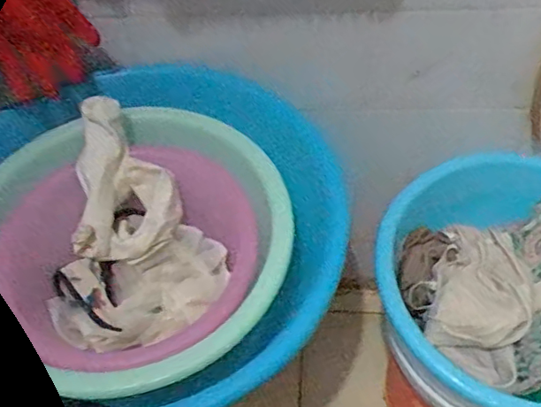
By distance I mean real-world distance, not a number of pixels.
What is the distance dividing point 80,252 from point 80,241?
0.71 inches

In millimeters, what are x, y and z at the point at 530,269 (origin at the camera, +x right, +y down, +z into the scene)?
(293, 74, 643)

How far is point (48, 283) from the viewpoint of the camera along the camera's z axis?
2.278 ft

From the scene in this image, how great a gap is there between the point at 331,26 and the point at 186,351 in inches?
16.29

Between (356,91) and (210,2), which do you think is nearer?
(210,2)

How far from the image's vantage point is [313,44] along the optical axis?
0.71 m

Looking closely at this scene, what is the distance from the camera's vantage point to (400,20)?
2.251 ft

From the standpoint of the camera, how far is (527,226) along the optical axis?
66.4 centimetres

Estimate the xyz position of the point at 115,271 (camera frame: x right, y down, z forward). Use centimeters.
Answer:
(-19.2, 8.4, 70.5)

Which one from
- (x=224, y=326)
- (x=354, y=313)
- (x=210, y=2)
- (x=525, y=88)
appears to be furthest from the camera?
(x=354, y=313)

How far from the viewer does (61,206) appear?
679 millimetres

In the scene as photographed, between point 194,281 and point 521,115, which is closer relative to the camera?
point 194,281

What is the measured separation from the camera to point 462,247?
2.213 ft

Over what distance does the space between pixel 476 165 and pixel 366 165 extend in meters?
0.20

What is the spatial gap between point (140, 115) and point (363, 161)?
0.35 meters

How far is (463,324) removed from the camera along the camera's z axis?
1.964ft

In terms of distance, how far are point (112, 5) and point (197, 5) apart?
0.323 ft

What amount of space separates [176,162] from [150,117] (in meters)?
0.06

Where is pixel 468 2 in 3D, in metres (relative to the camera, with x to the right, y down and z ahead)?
(0.232, -0.236, 0.668)

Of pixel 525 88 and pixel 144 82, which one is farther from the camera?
pixel 525 88

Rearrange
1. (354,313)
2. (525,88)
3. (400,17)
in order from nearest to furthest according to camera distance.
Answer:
(400,17) < (525,88) < (354,313)

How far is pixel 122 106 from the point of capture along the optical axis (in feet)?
2.28

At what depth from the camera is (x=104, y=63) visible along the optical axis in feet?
2.27
